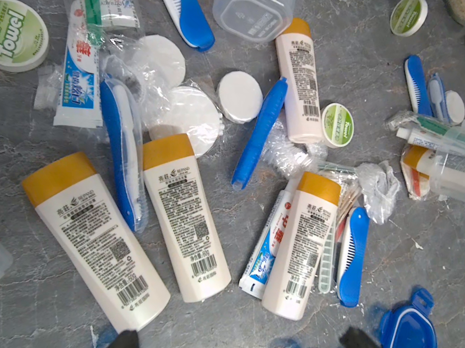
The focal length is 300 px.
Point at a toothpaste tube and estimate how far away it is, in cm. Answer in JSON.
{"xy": [253, 282], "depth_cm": 26.2}
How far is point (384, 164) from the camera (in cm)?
36.5
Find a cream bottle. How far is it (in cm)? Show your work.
Pixel: (69, 195)
Edge pixels: (48, 164), (151, 320)
Span in pixels = sqrt((151 - 48)^2 + (320 - 164)^2) = 187 px
True span: about 11.8 cm
Depth = focal length * true span / span in pixels = 300 * 11.8 / 187 = 18.9 cm
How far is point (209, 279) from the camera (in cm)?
22.5
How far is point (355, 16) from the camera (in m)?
0.381
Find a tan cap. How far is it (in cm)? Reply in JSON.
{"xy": [72, 169], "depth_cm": 19.6}
